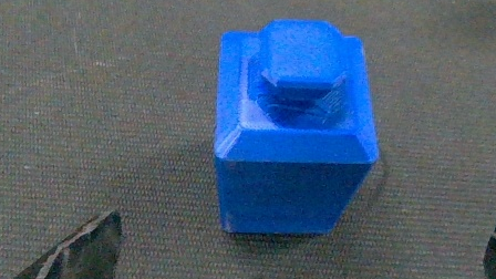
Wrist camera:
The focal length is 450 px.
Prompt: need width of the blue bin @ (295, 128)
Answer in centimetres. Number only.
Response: 4.5

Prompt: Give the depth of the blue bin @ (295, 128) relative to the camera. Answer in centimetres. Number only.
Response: 12.1

